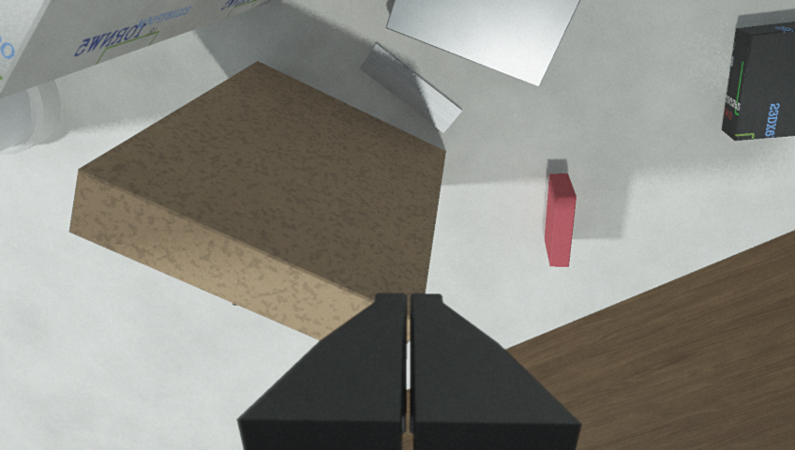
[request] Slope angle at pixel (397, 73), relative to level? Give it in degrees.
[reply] Approximately 0°.
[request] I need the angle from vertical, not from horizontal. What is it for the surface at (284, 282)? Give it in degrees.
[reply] Approximately 90°.
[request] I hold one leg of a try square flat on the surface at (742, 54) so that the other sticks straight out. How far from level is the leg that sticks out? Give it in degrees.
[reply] Approximately 1°.
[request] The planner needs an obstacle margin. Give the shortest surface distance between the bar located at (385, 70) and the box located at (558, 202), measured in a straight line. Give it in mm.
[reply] Approximately 72 mm.
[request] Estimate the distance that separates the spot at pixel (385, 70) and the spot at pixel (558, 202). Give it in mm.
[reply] Approximately 134 mm.
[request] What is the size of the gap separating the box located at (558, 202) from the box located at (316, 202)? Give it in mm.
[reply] Approximately 70 mm.
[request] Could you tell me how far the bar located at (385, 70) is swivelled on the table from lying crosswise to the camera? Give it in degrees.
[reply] Approximately 36°.
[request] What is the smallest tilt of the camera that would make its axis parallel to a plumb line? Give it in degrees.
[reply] Approximately 30°.
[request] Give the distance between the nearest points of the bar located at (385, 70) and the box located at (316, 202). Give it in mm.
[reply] Approximately 11 mm.
